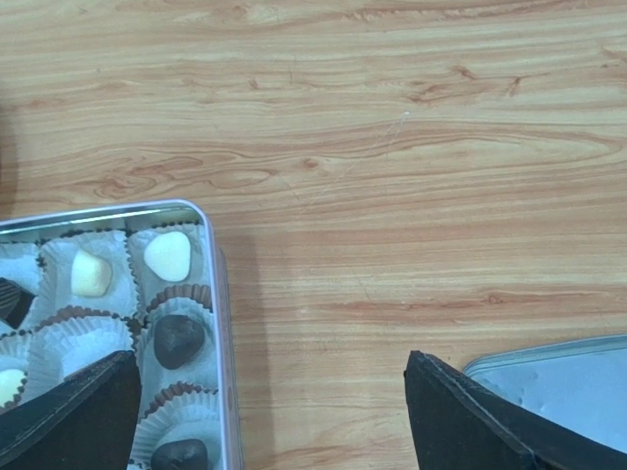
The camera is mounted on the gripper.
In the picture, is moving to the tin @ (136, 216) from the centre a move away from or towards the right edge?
Away from.
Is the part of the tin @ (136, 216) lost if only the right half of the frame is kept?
Yes.
